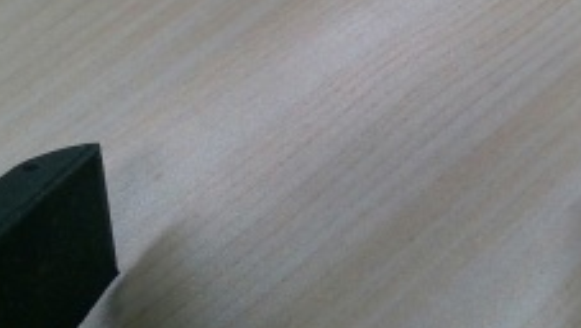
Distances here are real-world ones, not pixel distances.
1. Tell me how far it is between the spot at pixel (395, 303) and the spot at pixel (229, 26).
9.5 centimeters.
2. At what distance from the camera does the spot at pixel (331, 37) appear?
16.5 centimeters.
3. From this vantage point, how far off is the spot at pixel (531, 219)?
13.5 centimeters.
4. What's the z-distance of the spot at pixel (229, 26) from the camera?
17.0 centimeters.
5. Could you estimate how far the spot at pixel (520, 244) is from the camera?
13.2 centimeters.
